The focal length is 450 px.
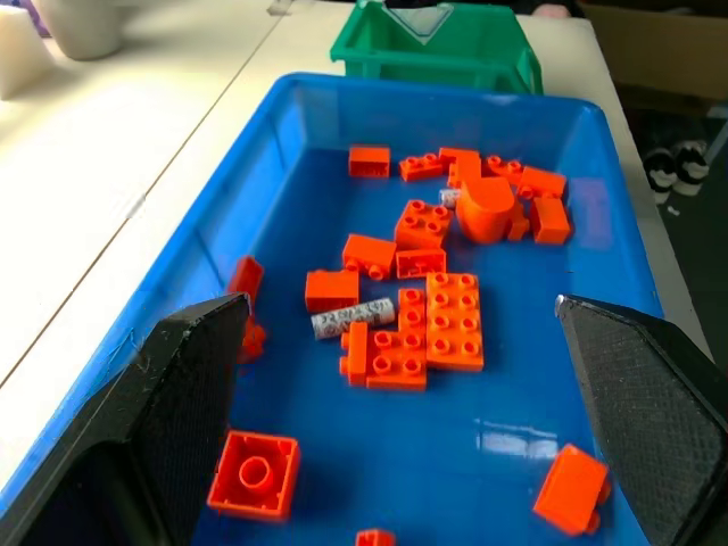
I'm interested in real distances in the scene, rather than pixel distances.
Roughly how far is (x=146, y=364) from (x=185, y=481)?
0.061ft

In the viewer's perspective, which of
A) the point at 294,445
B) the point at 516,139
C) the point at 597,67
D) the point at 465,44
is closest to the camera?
the point at 294,445

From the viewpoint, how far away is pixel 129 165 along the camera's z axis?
0.356 m

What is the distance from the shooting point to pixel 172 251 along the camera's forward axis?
0.214 meters

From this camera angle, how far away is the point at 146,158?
1.184 ft

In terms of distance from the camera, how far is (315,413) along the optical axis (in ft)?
0.728

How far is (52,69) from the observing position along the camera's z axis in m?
0.462

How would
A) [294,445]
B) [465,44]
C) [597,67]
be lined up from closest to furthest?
[294,445], [465,44], [597,67]

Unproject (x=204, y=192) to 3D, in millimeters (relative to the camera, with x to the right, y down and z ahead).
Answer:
(-85, -44, 243)

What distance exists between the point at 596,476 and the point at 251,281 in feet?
0.650

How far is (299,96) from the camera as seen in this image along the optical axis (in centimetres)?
33.9

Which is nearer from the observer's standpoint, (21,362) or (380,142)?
(21,362)

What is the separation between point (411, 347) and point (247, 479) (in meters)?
0.098

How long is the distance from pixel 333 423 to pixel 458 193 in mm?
176

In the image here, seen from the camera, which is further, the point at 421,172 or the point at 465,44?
the point at 465,44

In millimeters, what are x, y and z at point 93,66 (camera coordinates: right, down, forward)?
(-283, -219, 470)

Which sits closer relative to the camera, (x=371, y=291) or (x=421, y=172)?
(x=371, y=291)

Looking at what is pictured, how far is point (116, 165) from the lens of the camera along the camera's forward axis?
1.170 ft

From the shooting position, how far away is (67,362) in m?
0.242

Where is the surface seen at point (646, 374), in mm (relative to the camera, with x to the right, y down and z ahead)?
(44, 16, 69)

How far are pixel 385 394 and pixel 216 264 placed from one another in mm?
115

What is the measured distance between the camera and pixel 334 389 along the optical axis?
23.0 centimetres

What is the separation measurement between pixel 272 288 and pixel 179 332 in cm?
20.4
